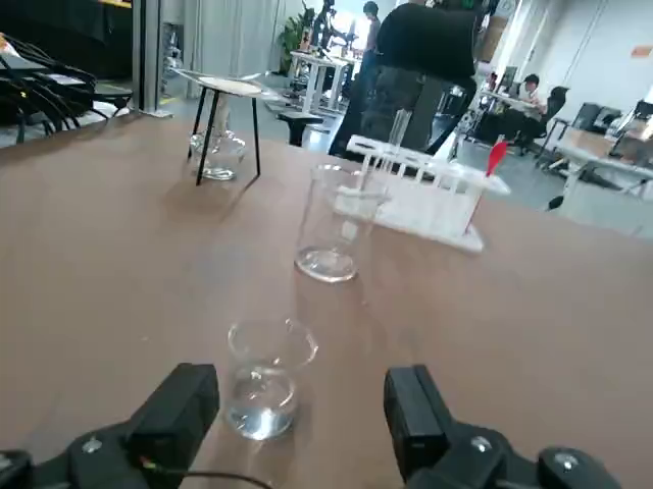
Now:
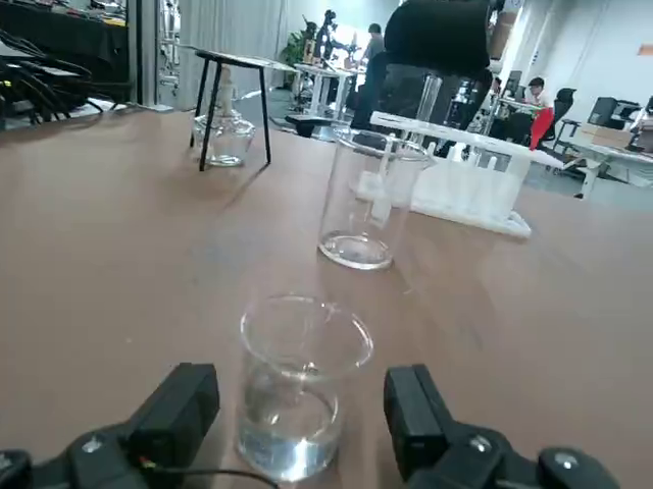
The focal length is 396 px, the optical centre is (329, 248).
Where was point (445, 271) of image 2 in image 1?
[400, 284]
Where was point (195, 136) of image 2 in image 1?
[192, 150]
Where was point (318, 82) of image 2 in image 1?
[314, 70]
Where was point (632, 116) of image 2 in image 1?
[613, 123]
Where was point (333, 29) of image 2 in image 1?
[331, 15]
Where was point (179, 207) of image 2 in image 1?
[179, 221]
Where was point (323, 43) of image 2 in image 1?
[321, 30]
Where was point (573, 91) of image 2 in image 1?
[567, 90]
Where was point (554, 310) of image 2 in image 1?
[485, 319]
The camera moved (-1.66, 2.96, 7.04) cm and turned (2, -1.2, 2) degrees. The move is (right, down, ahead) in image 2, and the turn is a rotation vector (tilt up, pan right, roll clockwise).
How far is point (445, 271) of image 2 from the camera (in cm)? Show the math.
In image 1: (400, 284)
Lens distortion: small
With the camera's turn undone = (400, 284) rotated by (-2, 1.2, -2) degrees = (410, 295)
Shift in x = 410 - 445 = -35 px
Pixels from centre = 410 - 329 = 81 px
Depth = (focal length · move right - pixels from centre · move ahead) / shift = (396 · (-1.66) - 81 · 7.04) / (-35) = (-657.36 - 570.24) / (-35) = -1227.6 / (-35) = 35.1 cm
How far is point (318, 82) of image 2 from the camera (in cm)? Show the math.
In image 1: (314, 70)
Lens distortion: small
With the camera's turn undone = (314, 70) rotated by (-2, 1.2, -2) degrees = (317, 87)
Shift in y = 87 - 82 = 5 px, too small to triangulate
Estimated depth ≈ 471.7 cm
